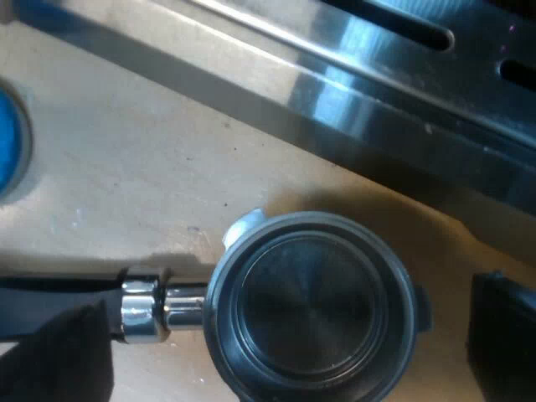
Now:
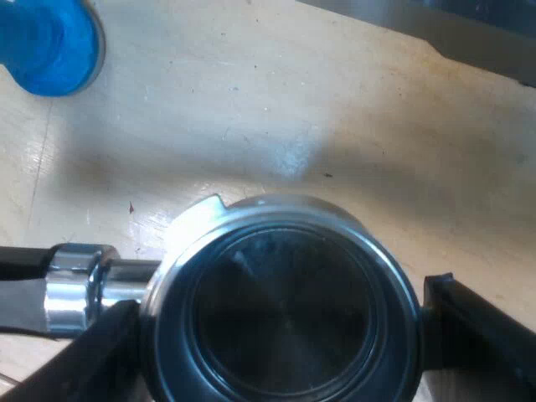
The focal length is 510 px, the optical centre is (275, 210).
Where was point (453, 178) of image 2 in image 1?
[471, 387]
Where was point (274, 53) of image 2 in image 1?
[252, 192]
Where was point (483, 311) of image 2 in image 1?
on the gripper
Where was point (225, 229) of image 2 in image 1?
moved
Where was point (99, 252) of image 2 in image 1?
moved
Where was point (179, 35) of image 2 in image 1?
[131, 152]
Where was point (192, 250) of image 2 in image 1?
moved
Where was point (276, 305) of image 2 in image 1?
moved
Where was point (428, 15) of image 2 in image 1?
[475, 201]
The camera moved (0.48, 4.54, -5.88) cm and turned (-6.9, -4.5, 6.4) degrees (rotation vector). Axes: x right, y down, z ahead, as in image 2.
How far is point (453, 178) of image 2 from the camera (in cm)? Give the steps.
Same point in image 1: (471, 387)
Lens distortion: small
Without the rotation = (471, 387) rotated by (6.9, 4.5, -6.4) degrees = (527, 301)
Shift in y = 301 − 178 = 123 px
Pixels from centre = 301 − 210 = 91 px
Depth = (focal length × move down − pixels from centre × move ahead) / shift = (510 × 4.54 − 91 × (-5.88)) / 123 = (2315.4 − (-535.08)) / 123 = 2850.48 / 123 = 23.2 cm
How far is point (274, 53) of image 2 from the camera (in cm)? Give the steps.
Same point in image 1: (252, 192)
Lens distortion: small
Without the rotation = (252, 192) rotated by (6.9, 4.5, -6.4) degrees = (287, 131)
Shift in y = 131 − 53 = 78 px
Pixels from centre = 131 − 210 = -79 px
Depth = (focal length × move down − pixels from centre × move ahead) / shift = (510 × 4.54 − (-79) × (-5.88)) / 78 = (2315.4 − 464.52) / 78 = 1850.88 / 78 = 23.7 cm
